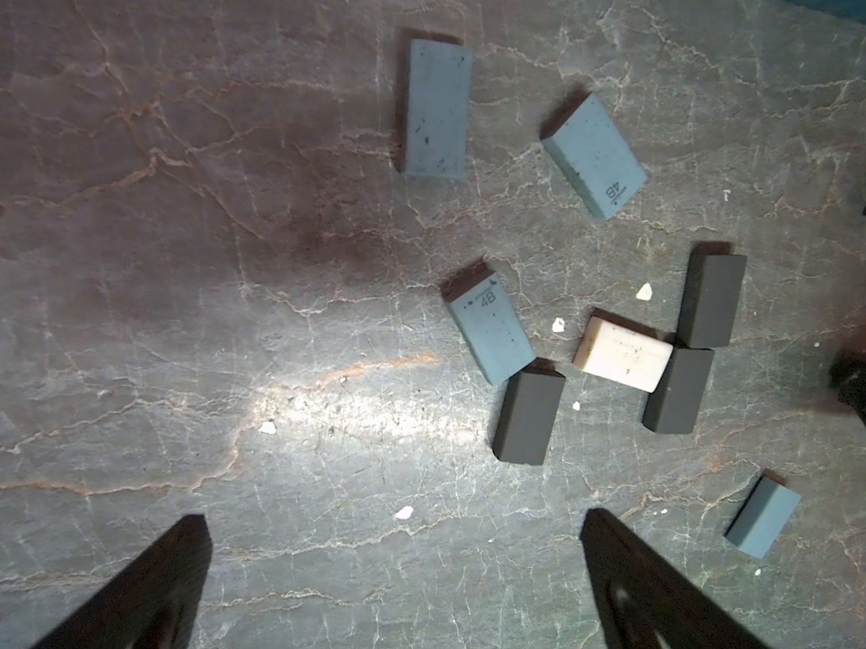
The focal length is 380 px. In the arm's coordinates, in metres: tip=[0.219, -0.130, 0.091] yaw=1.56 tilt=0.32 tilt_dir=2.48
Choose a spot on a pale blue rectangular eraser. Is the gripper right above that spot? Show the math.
Pale blue rectangular eraser: at (586, 145)
Going straight down, the gripper lands at: (359, 392)
Error right in the picture ≈ 0.097 m
Error up in the picture ≈ 0.100 m
Picture right, in the arm's axes = (cos(yaw), sin(yaw)) = (cos(1.56), sin(1.56)) = (0.011, 1.000)
Picture up, in the arm's axes = (-sin(yaw), cos(yaw)) = (-1.000, 0.011)
Move = error right · picture right + error up · picture up = 0.097 · (0.011, 1.000) + 0.100 · (-1.000, 0.011) = (-0.099, 0.098) m
Target = tip + move = (0.219, -0.130) + (-0.099, 0.098) = (0.120, -0.032) m
Length of the move = √((-0.099)² + 0.098²) = 0.139 m
Lined up (within 0.02 m)? 0.139 ≥ 0.02, so no
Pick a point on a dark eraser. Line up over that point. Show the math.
Dark eraser: at (673, 405)
Going straight down, the gripper lands at: (359, 392)
Error right in the picture ≈ 0.161 m
Error up in the picture ≈ -0.016 m
Picture right, in the arm's axes = (cos(yaw), sin(yaw)) = (cos(1.56), sin(1.56)) = (0.011, 1.000)
Picture up, in the arm's axes = (-sin(yaw), cos(yaw)) = (-1.000, 0.011)
Move = error right · picture right + error up · picture up = 0.161 · (0.011, 1.000) + (-0.016) · (-1.000, 0.011) = (0.018, 0.161) m
Target = tip + move = (0.219, -0.130) + (0.018, 0.161) = (0.237, 0.031) m
Length of the move = √(0.018² + 0.161²) = 0.162 m
Lined up before the move (within 0.02 m)? 0.162 ≥ 0.02, so no
